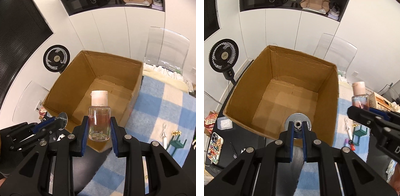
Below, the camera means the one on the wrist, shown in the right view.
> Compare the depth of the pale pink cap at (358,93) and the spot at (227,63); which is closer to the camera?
Going with the pale pink cap at (358,93).
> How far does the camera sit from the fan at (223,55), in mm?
Approximately 389 mm.
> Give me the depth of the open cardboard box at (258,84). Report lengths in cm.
It's roughly 34.2 cm from the lens.
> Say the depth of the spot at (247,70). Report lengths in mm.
Around 238 mm.
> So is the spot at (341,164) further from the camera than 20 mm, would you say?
Yes
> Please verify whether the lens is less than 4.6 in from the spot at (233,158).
No
